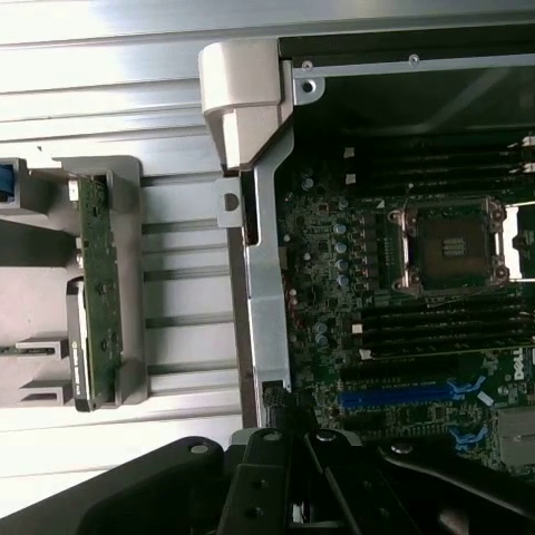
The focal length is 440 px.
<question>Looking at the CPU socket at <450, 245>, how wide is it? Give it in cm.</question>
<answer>8 cm</answer>
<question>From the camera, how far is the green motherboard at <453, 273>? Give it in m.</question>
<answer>0.35 m</answer>
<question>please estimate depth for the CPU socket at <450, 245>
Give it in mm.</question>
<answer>352 mm</answer>
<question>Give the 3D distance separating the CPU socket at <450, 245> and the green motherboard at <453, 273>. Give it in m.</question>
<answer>0.02 m</answer>
